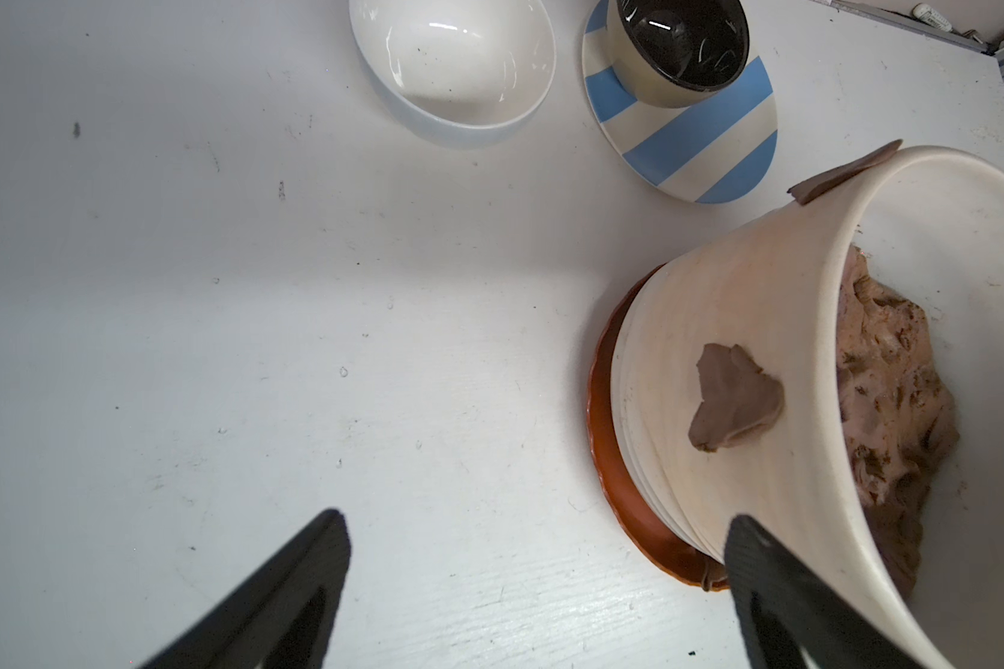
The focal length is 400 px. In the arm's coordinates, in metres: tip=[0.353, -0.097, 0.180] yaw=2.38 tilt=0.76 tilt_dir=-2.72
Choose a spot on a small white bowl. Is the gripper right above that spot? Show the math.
Small white bowl: pixel (449, 15)
Where the gripper would land: (449, 449)
Offset right in the image ~ -0.016 m
Offset up in the image ~ 0.260 m
Image right, in the arm's axes = (cos(yaw), sin(yaw)) = (cos(2.38), sin(2.38)) = (-0.724, 0.690)
Image up, in the arm's axes = (-sin(yaw), cos(yaw)) = (-0.690, -0.724)
Move = offset right * image right + offset up * image up = -0.016 * (-0.724, 0.690) + 0.260 * (-0.690, -0.724) = (-0.168, -0.199) m
Target = tip + move = (0.353, -0.097) + (-0.168, -0.199) = (0.185, -0.296) m
Length of the move = sqrt((-0.168)**2 + (-0.199)**2) = 0.260 m
Lined up (within 0.02 m)? 0.260 >= 0.02, so no
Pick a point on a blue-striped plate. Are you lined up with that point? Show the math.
Blue-striped plate: pixel (701, 150)
Where the gripper would land: (449, 449)
Offset right in the image ~ 0.206 m
Offset up in the image ~ 0.226 m
Image right, in the arm's axes = (cos(yaw), sin(yaw)) = (cos(2.38), sin(2.38)) = (-0.724, 0.690)
Image up, in the arm's axes = (-sin(yaw), cos(yaw)) = (-0.690, -0.724)
Move = offset right * image right + offset up * image up = 0.206 * (-0.724, 0.690) + 0.226 * (-0.690, -0.724) = (-0.305, -0.021) m
Target = tip + move = (0.353, -0.097) + (-0.305, -0.021) = (0.048, -0.118) m
Length of the move = sqrt((-0.305)**2 + (-0.021)**2) = 0.306 m
Lined up (within 0.02 m)? 0.306 >= 0.02, so no
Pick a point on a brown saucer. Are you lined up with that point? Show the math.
Brown saucer: pixel (673, 555)
Where the gripper would land: (449, 449)
Offset right in the image ~ 0.148 m
Offset up in the image ~ -0.068 m
Image right, in the arm's axes = (cos(yaw), sin(yaw)) = (cos(2.38), sin(2.38)) = (-0.724, 0.690)
Image up, in the arm's axes = (-sin(yaw), cos(yaw)) = (-0.690, -0.724)
Move = offset right * image right + offset up * image up = 0.148 * (-0.724, 0.690) + (-0.068) * (-0.690, -0.724) = (-0.060, 0.151) m
Target = tip + move = (0.353, -0.097) + (-0.060, 0.151) = (0.293, 0.054) m
Length of the move = sqrt((-0.060)**2 + 0.151**2) = 0.162 m
Lined up (within 0.02 m)? 0.162 >= 0.02, so no
